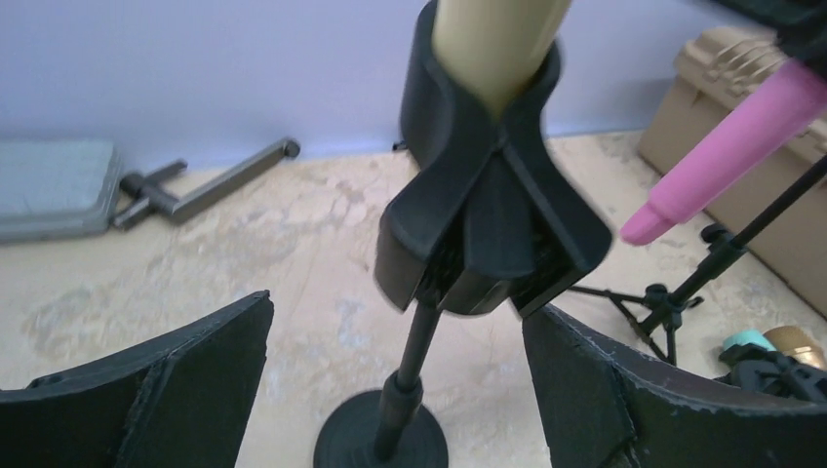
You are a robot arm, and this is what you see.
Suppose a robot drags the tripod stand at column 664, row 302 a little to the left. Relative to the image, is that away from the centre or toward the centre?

toward the centre

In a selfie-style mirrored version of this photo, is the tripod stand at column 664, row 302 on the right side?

no

